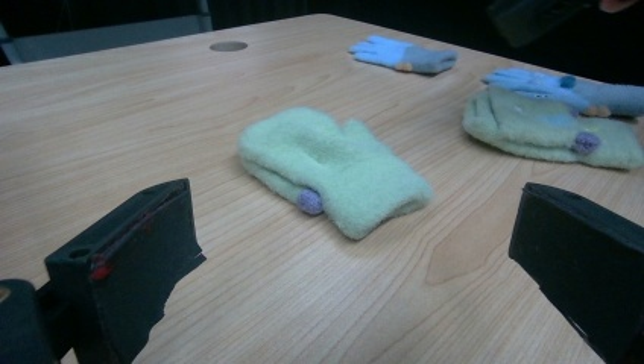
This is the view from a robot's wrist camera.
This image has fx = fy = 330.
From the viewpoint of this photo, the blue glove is 33 centimeters away.
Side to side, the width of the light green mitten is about 11 centimeters.
